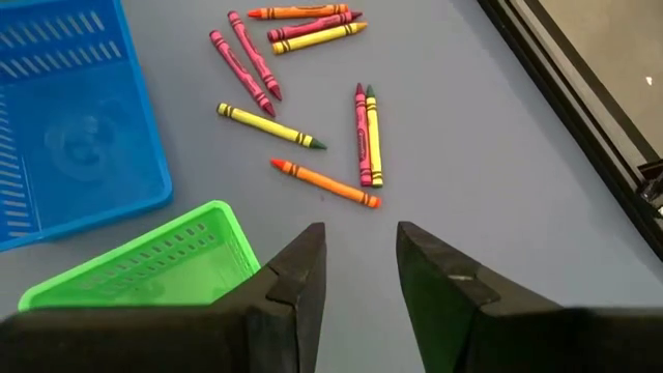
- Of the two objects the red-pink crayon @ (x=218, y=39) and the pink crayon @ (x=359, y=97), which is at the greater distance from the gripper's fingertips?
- the red-pink crayon
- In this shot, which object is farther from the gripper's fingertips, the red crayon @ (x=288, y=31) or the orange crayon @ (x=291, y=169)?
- the red crayon
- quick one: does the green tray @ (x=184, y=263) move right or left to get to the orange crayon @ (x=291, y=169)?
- right
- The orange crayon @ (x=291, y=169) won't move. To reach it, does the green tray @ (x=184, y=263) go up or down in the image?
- up
